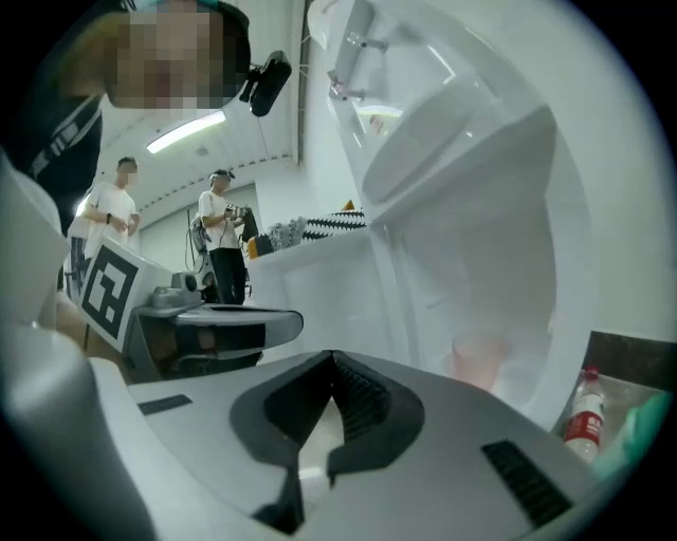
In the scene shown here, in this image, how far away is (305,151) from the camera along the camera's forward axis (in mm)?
2211

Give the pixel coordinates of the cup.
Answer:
[479, 359]

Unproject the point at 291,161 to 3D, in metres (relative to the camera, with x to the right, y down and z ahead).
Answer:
(-0.935, -2.257, 2.798)

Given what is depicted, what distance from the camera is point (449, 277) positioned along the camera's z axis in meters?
0.272

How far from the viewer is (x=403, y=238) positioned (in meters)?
0.272

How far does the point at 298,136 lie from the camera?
2.157 m

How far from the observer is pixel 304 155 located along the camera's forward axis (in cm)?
241.5

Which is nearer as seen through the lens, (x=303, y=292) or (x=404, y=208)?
(x=404, y=208)

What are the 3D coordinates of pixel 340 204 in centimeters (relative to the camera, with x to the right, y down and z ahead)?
(2.3, -60.8, 137.1)

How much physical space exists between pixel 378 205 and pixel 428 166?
0.351ft

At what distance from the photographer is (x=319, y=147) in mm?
1493

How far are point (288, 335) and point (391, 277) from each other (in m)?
0.230

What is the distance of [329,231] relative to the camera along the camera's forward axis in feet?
1.937

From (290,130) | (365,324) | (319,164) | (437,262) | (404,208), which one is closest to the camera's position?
(404,208)

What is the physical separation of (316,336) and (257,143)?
10.900ft

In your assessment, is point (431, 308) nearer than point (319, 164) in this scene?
Yes

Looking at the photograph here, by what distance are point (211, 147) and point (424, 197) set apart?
134.16 inches

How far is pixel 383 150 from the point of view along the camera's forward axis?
0.140m
